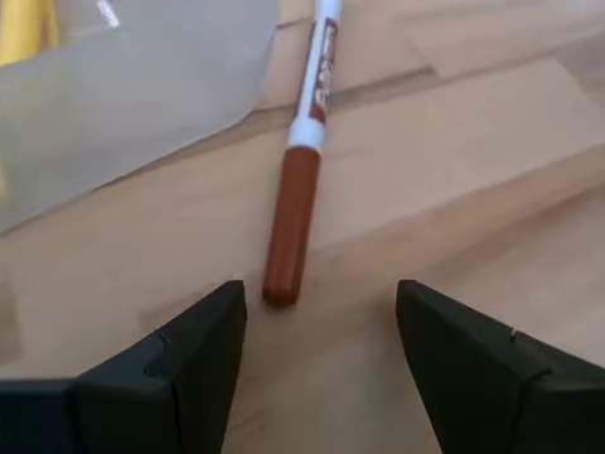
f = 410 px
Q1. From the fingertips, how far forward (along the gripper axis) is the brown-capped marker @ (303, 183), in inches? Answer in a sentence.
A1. In the gripper's forward direction, the gap from the tips to the brown-capped marker @ (303, 183) measures 0.7 in.

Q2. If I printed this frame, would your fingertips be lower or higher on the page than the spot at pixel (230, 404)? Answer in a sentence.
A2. The fingertips are higher in the frame.

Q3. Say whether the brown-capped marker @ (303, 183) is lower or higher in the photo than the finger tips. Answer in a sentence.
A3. In the photo, the brown-capped marker @ (303, 183) appears higher than the finger tips.

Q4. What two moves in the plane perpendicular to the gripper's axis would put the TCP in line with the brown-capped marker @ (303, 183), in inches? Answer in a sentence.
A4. Move the gripper 0.2 in to the left and 1.1 in up.

